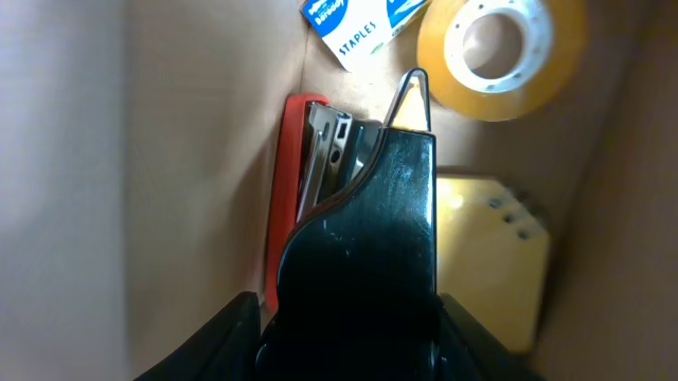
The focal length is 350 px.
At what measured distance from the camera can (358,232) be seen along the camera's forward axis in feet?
0.246

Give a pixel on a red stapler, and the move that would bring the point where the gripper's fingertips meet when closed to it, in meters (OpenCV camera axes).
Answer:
[283,181], offset (-0.024, -0.038, 0.054)

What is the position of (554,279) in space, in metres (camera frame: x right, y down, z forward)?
(0.093, 0.039, 0.150)

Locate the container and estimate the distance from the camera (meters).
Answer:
(181,159), 0.090 meters

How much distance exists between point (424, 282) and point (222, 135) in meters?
0.073

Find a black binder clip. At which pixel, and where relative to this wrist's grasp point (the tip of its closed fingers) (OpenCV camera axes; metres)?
(360, 233), offset (0.005, -0.025, -0.020)

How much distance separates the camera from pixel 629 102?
0.126m

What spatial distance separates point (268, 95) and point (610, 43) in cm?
13.0

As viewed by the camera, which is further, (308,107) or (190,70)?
(308,107)

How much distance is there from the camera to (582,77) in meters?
0.133

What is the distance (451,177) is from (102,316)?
127 millimetres

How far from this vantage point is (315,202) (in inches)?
5.70

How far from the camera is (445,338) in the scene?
68mm

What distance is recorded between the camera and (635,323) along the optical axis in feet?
0.326

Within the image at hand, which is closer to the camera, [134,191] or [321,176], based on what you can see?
[134,191]

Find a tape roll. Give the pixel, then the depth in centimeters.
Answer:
[498,48], 12.8 centimeters

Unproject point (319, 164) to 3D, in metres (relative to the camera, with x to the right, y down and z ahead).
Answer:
(-0.009, -0.011, 0.143)

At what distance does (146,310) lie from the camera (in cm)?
9.2

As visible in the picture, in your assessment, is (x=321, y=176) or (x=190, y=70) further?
(x=321, y=176)

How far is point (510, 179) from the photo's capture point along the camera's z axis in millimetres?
147

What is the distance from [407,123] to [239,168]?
6.7 centimetres
